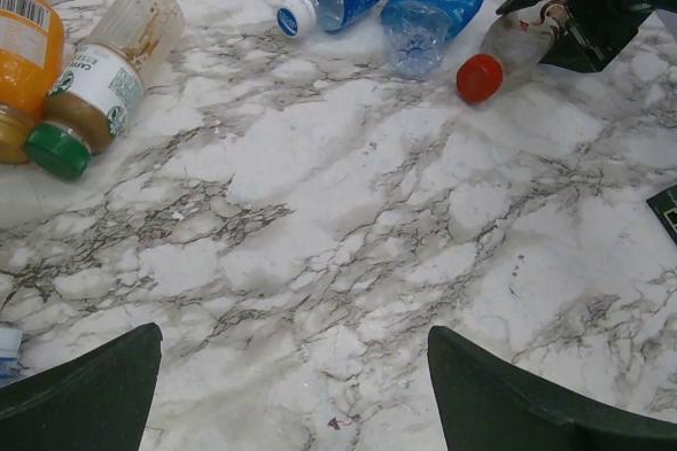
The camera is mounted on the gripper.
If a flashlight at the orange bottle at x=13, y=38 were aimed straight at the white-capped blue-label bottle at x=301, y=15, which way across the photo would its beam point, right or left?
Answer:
Right
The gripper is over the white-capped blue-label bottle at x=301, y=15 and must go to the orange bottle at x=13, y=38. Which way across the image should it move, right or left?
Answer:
Left
